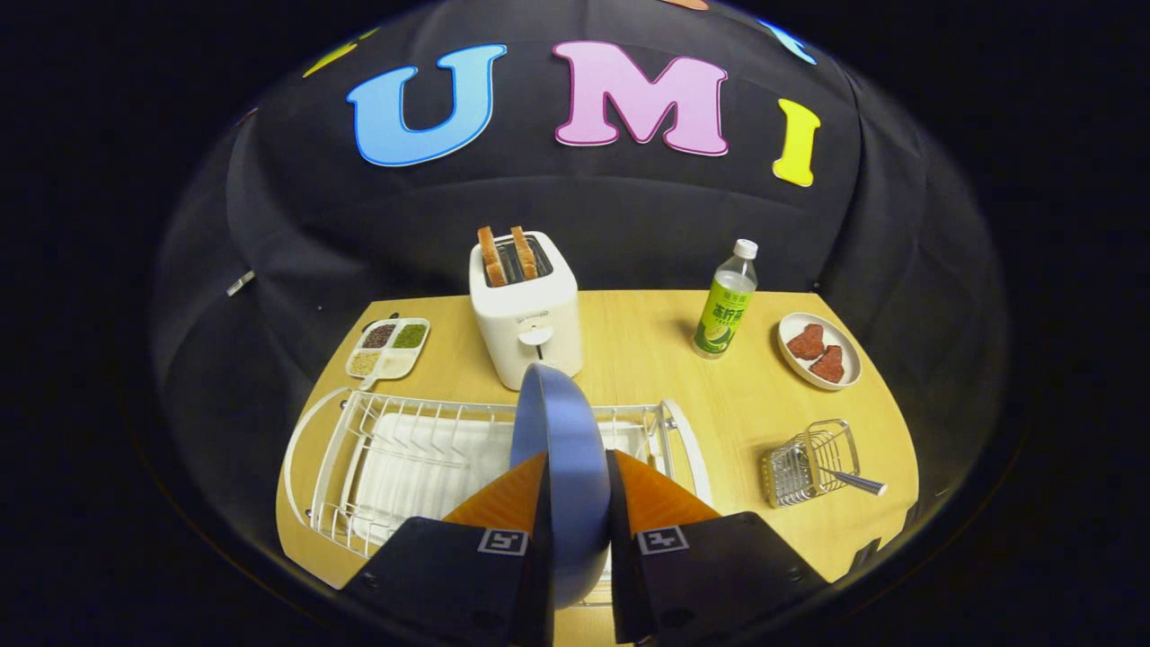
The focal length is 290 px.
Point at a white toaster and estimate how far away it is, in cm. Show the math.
Pixel: (525, 308)
Endpoints: (477, 321), (577, 295)
Size in pixels = sqrt((577 - 477)^2 + (321 - 295)^2) = 103 px
True size ≈ 11.5 cm
Depth = focal length * true size / size in pixels = 290 * 11.5 / 103 = 32.4 cm
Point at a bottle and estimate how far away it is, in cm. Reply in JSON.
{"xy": [737, 281], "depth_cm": 34.7}
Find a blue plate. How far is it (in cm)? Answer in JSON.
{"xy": [557, 394], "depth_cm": 14.2}
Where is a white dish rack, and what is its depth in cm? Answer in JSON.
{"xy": [417, 452], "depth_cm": 30.9}
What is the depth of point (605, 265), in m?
0.610
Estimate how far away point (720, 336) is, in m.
0.408
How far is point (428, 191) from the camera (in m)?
0.429
